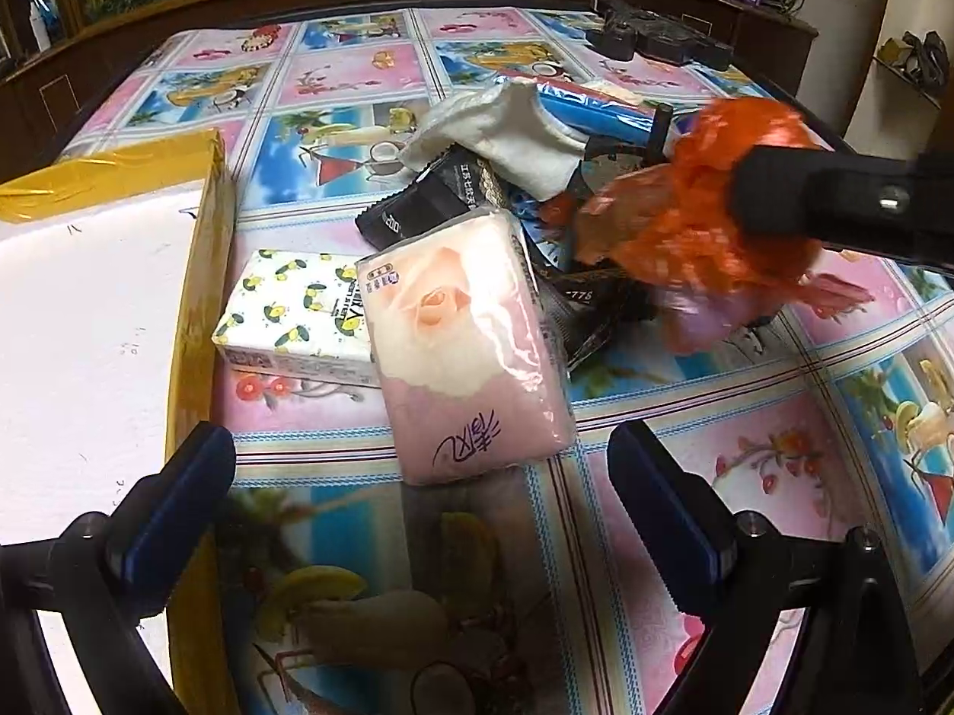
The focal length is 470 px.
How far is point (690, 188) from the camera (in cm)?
9.7
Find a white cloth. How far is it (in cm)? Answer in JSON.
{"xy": [504, 123], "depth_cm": 19.1}
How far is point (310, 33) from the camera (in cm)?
50.5
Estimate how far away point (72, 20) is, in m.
0.928
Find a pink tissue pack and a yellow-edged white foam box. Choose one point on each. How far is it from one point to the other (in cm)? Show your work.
Pink tissue pack: at (470, 381), depth ≈ 13.3 cm
Yellow-edged white foam box: at (43, 368), depth ≈ 17.9 cm
Offset across the image ≈ 20.5 cm
Depth offset = 17.9 - 13.3 = 4.6 cm
Total distance = √(offset across the image² + depth offset²) = √(20.5² + 4.6²) = 21.0 cm
